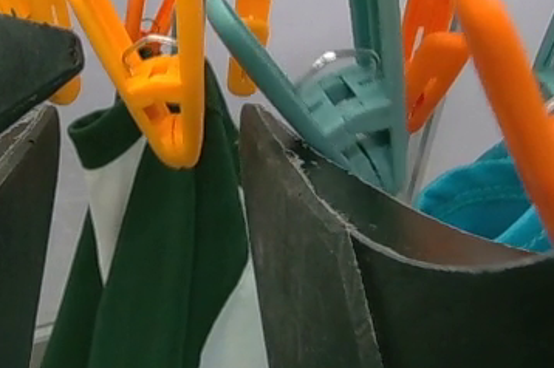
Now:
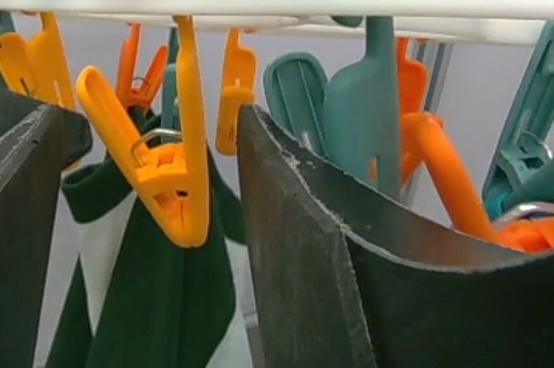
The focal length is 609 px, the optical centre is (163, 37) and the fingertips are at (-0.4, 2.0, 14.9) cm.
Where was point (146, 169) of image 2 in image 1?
[137, 79]
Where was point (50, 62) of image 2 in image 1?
out of view
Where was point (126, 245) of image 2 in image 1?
[136, 189]
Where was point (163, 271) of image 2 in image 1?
[174, 211]
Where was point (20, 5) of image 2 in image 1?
out of view
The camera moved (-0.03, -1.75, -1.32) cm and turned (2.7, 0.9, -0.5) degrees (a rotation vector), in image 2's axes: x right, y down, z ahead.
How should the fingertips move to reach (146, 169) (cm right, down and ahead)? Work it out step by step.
In image 1: (137, 79)
Lens distortion: small
Corrected for the turn = (137, 79) rotated by (-2.7, -0.9, 0.5) degrees = (127, 108)
Shift in y = 108 − 169 = -61 px
Pixels from centre = 108 − 37 = 71 px
Depth = (focal length × move down − pixels from centre × move ahead) / shift = (609 × (-1.75) − 71 × (-1.32)) / (-61) = (-1065.75 − (-93.72)) / (-61) = -972.03 / (-61) = 15.9 cm
Right of the camera = (x − centre x) × depth / focal length = (146 − 163) × 15.9 / 609 = -0.4 cm
Down from the camera = (y − centre y) × depth / focal length = (169 − 37) × 15.9 / 609 = 3.4 cm
From the fingertips = (right, down, depth) − fingertips = (-0.4, 3.4, 15.9) − (-0.4, 2.0, 14.9) = (0.0, 1.4, 1.0) cm
Between the fingers? maybe
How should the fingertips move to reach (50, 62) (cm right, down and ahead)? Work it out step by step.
In image 1: out of view, so can't triangulate
Depth by eye ≈ 23.2 cm
Right of the camera = (x − centre x) × depth / focal length = (50 − 163) × 23.2 / 609 = -4.3 cm
Down from the camera = (y − centre y) × depth / focal length = (62 − 37) × 23.2 / 609 = 1.0 cm
From the fingertips = (right, down, depth) − fingertips = (-4.3, 1.0, 23.2) − (-0.4, 2.0, 14.9) = (-3.9, -1.0, 8.3) cm
Between the fingers? no
